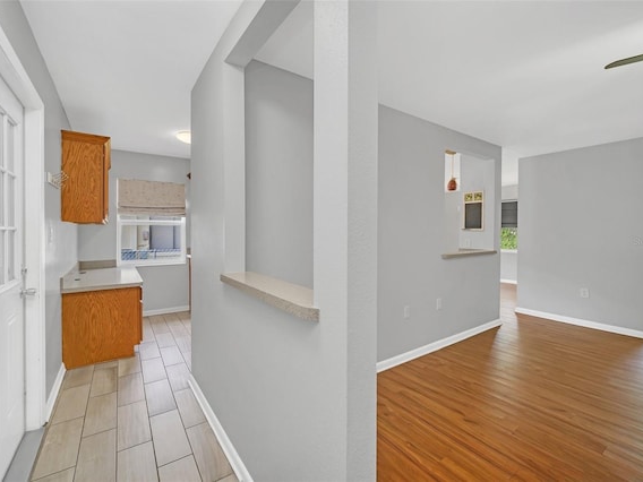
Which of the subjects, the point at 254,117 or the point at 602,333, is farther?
the point at 602,333

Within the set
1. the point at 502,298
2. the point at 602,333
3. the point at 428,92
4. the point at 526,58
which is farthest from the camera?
the point at 502,298

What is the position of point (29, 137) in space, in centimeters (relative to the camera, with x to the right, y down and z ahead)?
(-194, -69, 193)

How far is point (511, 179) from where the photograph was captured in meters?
7.19

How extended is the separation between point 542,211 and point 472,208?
1.12 meters

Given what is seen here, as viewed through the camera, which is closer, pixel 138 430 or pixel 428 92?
pixel 138 430

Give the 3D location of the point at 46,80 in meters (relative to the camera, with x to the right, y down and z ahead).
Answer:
(-2.09, -1.22, 2.21)

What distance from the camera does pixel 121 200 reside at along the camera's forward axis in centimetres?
444

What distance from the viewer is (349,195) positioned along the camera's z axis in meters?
0.90

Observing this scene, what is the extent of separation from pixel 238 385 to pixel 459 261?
304cm

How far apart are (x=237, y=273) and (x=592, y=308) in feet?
16.8

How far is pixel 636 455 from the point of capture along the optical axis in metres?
1.89

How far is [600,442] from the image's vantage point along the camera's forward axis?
1984 millimetres

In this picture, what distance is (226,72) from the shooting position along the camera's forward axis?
1.83m

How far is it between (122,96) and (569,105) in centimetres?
428

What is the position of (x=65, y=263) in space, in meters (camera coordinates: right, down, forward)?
(-2.68, 0.23, 3.04)

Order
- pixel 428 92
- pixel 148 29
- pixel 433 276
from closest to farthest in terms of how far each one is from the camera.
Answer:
1. pixel 148 29
2. pixel 428 92
3. pixel 433 276

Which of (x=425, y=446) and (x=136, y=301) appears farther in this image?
(x=136, y=301)

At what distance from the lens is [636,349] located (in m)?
3.64

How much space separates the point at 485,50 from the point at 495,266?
307 cm

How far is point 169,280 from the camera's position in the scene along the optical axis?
4870 mm

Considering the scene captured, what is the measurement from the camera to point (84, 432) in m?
1.92

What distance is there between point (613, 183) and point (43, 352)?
644 cm
